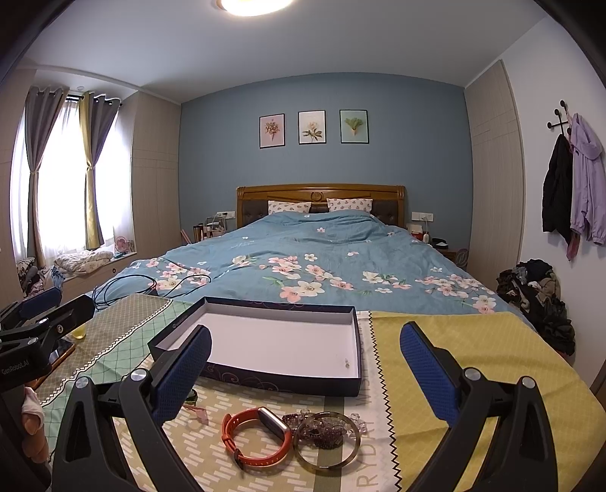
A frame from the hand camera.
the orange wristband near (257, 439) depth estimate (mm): 179
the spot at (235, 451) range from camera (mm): 149
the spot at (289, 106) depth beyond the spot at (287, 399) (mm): 1936
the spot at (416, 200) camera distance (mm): 2205
